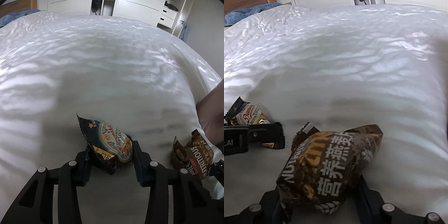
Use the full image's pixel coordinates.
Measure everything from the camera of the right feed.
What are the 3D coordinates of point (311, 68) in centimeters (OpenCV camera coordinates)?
(-4.0, -7.5, 26.4)

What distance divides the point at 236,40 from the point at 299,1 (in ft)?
4.95

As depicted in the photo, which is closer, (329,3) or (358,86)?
(358,86)

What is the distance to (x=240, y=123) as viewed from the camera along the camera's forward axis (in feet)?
0.49

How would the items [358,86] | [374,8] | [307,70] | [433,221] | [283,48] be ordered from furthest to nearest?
1. [374,8]
2. [283,48]
3. [307,70]
4. [358,86]
5. [433,221]

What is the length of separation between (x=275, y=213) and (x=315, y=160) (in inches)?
1.49

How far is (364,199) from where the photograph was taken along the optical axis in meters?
0.08

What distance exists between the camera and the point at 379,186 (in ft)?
0.34

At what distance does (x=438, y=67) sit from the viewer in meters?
0.22

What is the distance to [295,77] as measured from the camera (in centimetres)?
25.3

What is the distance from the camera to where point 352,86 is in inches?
8.01

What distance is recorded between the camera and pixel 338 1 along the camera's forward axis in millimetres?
1613

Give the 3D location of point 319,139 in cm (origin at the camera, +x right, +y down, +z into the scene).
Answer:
(-1.0, 1.7, 9.9)

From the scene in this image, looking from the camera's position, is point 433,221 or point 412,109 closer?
point 433,221

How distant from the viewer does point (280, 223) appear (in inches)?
2.72

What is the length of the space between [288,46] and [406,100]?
34.3cm

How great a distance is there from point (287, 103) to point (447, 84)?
0.768 ft
